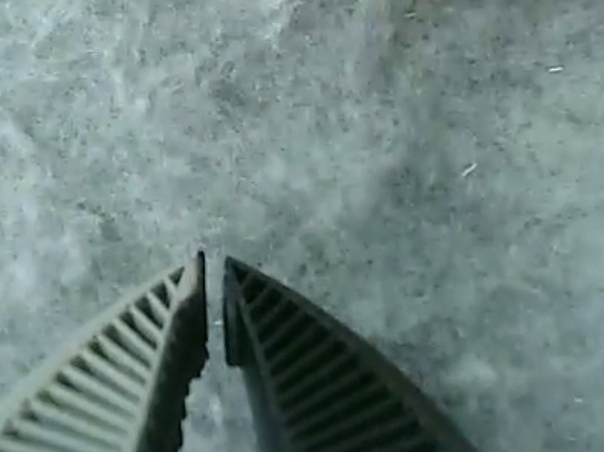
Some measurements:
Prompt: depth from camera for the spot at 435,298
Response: roughly 177 mm

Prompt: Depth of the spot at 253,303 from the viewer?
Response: roughly 122 mm

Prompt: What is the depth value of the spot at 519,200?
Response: roughly 180 mm

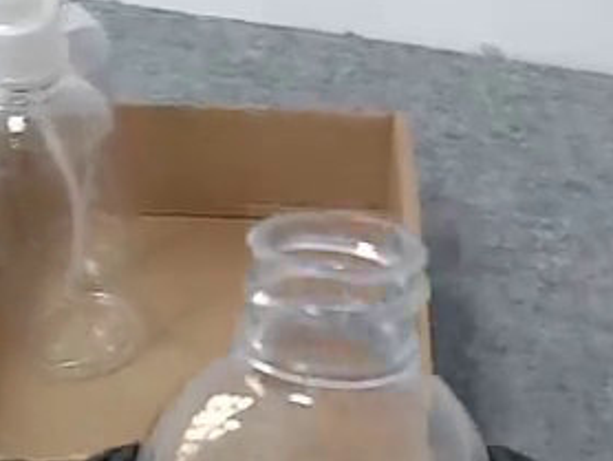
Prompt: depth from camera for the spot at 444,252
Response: roughly 371 mm

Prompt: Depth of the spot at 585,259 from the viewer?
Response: roughly 368 mm

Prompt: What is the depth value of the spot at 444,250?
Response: roughly 372 mm

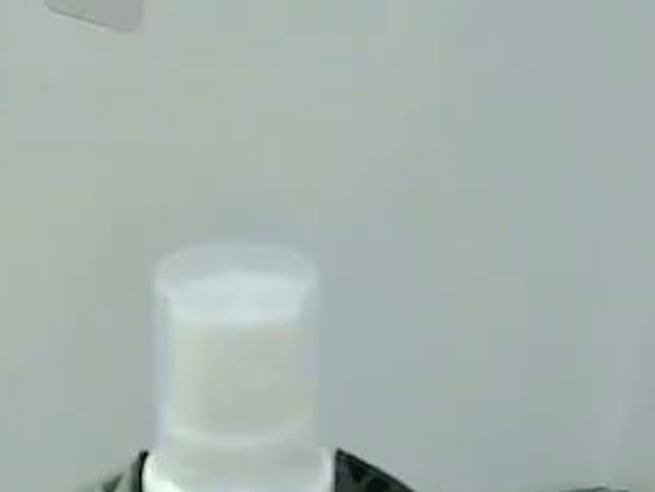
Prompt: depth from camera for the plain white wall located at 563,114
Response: roughly 729 mm

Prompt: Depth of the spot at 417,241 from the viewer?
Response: roughly 687 mm

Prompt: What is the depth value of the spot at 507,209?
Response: roughly 726 mm

